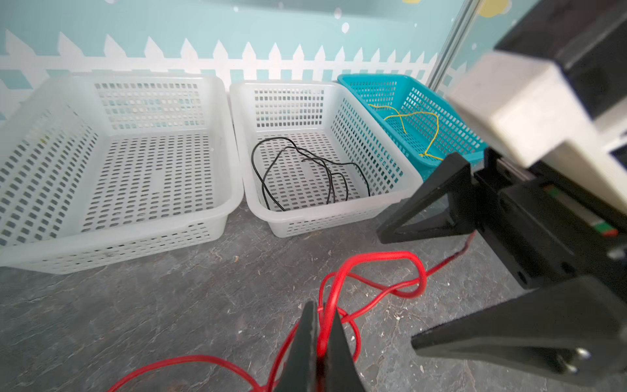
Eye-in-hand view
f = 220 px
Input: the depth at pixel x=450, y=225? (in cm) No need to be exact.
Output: 17 centimeters
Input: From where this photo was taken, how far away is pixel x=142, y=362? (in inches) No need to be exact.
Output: 9 inches
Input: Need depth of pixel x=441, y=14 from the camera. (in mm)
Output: 647 millimeters
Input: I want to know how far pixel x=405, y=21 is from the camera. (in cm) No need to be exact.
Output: 61 centimeters
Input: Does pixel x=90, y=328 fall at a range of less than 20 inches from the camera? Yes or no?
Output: yes
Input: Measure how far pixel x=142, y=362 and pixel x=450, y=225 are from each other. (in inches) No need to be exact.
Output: 13 inches
